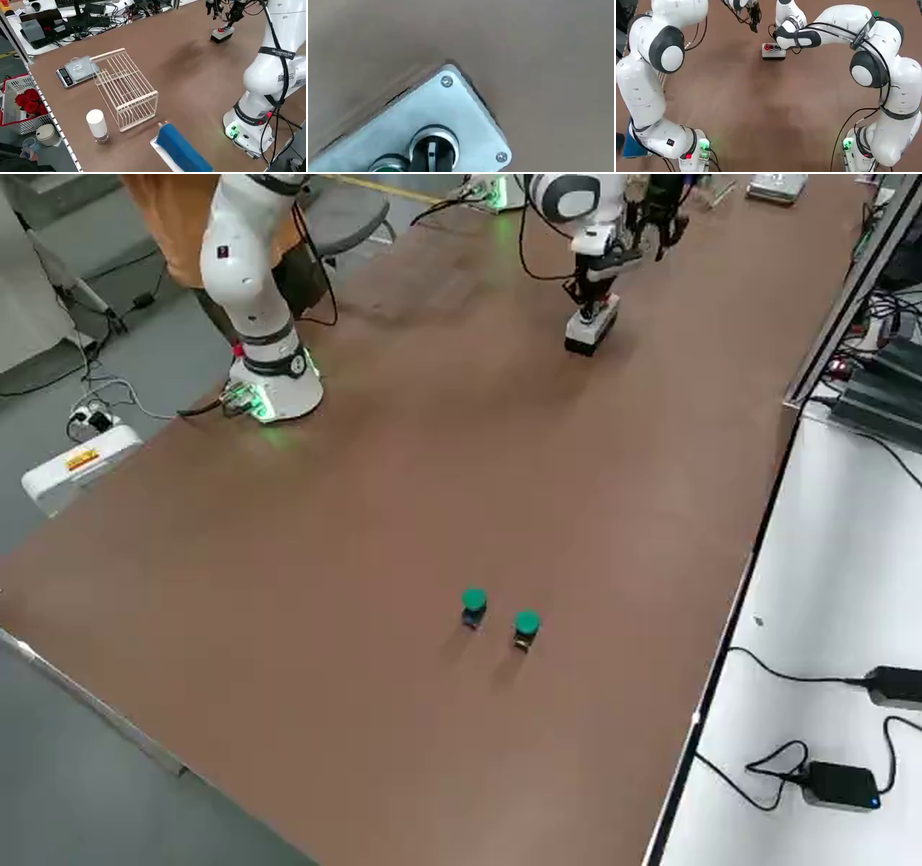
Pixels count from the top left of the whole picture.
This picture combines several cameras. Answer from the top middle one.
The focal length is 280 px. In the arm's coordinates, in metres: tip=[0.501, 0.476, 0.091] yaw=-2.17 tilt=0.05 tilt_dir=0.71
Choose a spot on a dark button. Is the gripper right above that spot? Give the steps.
Dark button: at (431, 142)
Going straight down, the gripper lands at: (445, 119)
Error right in the image ≈ -0.003 m
Error up in the image ≈ 0.010 m (measured in the arm's xy plane; from this camera angle, the point appears below the landing spot)
Image right, in the arm's axes = (cos(yaw), sin(yaw)) = (cos(-2.17), sin(-2.17)) = (-0.564, -0.826)
Image up, in the arm's axes = (-sin(yaw), cos(yaw)) = (0.826, -0.564)
Move = error right * image right + error up * image up = -0.003 * (-0.564, -0.826) + 0.010 * (0.826, -0.564) = (0.010, -0.003) m
Target = tip + move = (0.501, 0.476) + (0.010, -0.003) = (0.511, 0.473) m
Distance to move = sqrt(0.010^2 + (-0.003)^2) = 0.010 m
Lined up (within 0.02 m)? 0.010 < 0.02, so yes
